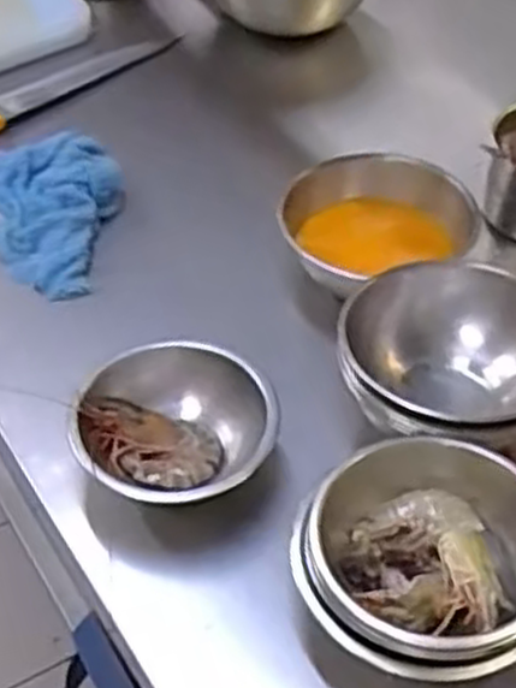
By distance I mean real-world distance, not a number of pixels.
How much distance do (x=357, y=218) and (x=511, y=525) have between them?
349 millimetres

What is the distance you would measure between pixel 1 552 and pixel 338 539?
1048mm

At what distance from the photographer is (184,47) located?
115.4cm

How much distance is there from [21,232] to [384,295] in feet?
1.15

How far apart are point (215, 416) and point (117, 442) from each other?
0.262 ft

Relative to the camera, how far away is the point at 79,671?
45.41 inches

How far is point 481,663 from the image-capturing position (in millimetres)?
581

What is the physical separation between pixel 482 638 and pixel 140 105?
2.410ft

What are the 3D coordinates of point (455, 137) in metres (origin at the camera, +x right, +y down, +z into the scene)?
(0.286, -0.297, 1.467)

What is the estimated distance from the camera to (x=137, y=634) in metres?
0.66

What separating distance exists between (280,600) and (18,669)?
0.93 m

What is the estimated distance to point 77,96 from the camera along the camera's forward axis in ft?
3.53

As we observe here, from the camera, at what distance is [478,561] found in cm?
61.8

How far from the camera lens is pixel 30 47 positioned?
3.642 ft

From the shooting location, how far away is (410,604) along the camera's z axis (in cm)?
61.1

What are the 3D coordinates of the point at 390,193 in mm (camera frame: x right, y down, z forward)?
(119, -135, 905)

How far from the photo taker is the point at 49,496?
73.1 cm

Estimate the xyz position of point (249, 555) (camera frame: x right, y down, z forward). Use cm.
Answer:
(-0.7, 15.9, 70.0)
